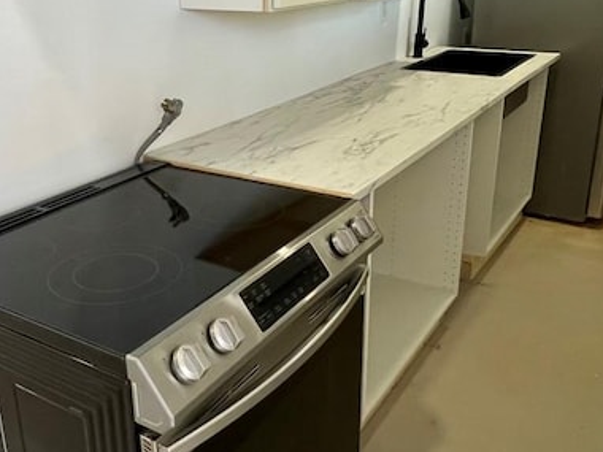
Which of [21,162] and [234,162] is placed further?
[234,162]

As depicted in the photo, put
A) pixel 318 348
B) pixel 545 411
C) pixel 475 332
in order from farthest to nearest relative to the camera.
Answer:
pixel 475 332
pixel 545 411
pixel 318 348

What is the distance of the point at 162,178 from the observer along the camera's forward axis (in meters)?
1.68

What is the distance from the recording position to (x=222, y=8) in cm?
175

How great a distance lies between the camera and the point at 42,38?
1.41 metres

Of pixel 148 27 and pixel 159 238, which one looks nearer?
pixel 159 238

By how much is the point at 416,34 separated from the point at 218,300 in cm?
260

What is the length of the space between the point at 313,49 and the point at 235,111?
21.7 inches

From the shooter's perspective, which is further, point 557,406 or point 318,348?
point 557,406

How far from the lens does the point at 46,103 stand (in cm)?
146

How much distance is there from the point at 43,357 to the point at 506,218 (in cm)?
268

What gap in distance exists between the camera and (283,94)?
238cm

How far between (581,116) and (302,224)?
261 cm

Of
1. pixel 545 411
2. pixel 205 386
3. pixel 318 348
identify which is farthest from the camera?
pixel 545 411

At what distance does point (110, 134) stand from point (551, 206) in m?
2.78

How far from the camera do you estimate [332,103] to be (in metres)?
2.40

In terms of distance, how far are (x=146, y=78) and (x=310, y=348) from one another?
2.79ft

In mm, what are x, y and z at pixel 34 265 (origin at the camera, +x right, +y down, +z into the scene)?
(-487, 72, 1222)

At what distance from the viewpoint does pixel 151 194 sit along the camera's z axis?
1.58 metres

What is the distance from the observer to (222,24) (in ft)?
6.46

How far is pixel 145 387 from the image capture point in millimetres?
949

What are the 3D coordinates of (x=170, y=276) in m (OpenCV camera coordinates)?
(-0.23, 0.09, 1.20)

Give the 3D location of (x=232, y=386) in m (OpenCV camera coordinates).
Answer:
(-0.11, 0.26, 1.11)
